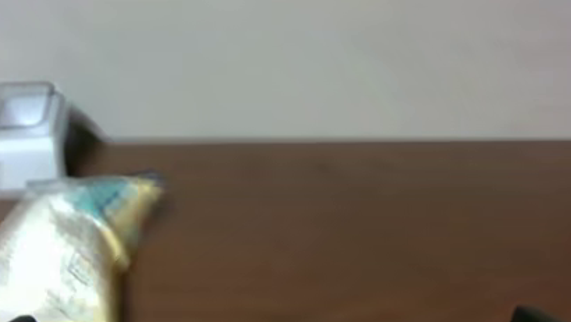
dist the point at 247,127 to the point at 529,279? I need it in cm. Approximately 38.4 cm
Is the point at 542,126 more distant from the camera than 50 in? Nope
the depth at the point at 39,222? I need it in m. Approximately 0.331 m
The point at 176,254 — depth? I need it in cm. Approximately 39.2 cm
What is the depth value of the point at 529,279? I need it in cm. Approximately 37.8 cm
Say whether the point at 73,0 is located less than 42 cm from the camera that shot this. Nope
